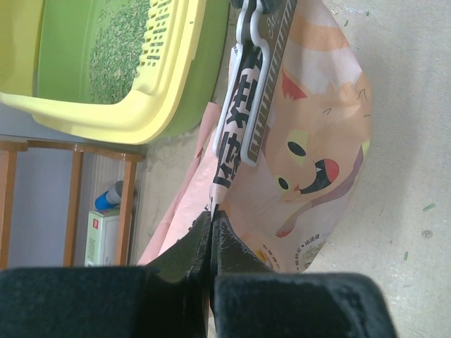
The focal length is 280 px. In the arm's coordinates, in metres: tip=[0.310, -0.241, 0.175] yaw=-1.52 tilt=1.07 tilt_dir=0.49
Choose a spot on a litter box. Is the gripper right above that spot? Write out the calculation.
Litter box: pixel (176, 61)
Where the gripper would land: (313, 206)
Gap right in the picture ≈ -0.092 m
Gap up in the picture ≈ 0.137 m
Picture right, in the arm's axes = (cos(yaw), sin(yaw)) = (cos(-1.52), sin(-1.52)) = (0.051, -0.999)
Picture up, in the arm's axes = (-sin(yaw), cos(yaw)) = (0.999, 0.051)
Move = gap right × picture right + gap up × picture up = -0.092 × (0.051, -0.999) + 0.137 × (0.999, 0.051) = (0.132, 0.099) m
Goal = tip + move = (0.310, -0.241) + (0.132, 0.099) = (0.442, -0.142) m
Length of the move = √(0.132² + 0.099²) = 0.165 m
Lined up (within 0.02 m)? 0.165 ≥ 0.02, so no
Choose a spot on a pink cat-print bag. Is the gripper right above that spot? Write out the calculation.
Pink cat-print bag: pixel (284, 203)
Where the gripper would land: (313, 206)
Gap right in the picture ≈ 0.020 m (measured in the arm's xy plane; from this camera angle, the point appears left of the landing spot)
Gap up in the picture ≈ 0.007 m
Picture right, in the arm's axes = (cos(yaw), sin(yaw)) = (cos(-1.52), sin(-1.52)) = (0.051, -0.999)
Picture up, in the arm's axes = (-sin(yaw), cos(yaw)) = (0.999, 0.051)
Move = gap right × picture right + gap up × picture up = 0.020 × (0.051, -0.999) + 0.007 × (0.999, 0.051) = (0.008, -0.020) m
Goal = tip + move = (0.310, -0.241) + (0.008, -0.020) = (0.318, -0.261) m
Length of the move = √(0.008² + (-0.020)²) = 0.022 m
Lined up (within 0.02 m)? 0.022 ≥ 0.02, so no
